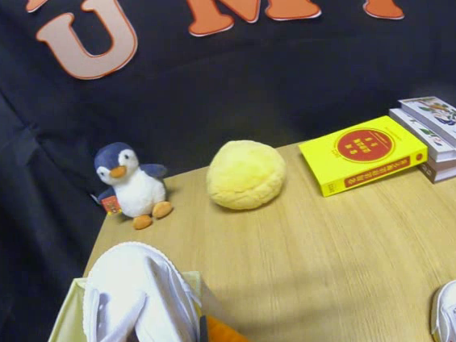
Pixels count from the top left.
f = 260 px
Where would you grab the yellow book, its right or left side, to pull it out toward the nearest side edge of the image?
right

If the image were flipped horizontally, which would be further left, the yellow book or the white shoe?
the yellow book

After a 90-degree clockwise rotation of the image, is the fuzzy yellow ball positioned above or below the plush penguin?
below

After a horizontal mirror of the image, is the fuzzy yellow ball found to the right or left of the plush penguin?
left

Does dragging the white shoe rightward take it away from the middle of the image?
no

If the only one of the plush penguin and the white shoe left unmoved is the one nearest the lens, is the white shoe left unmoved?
yes

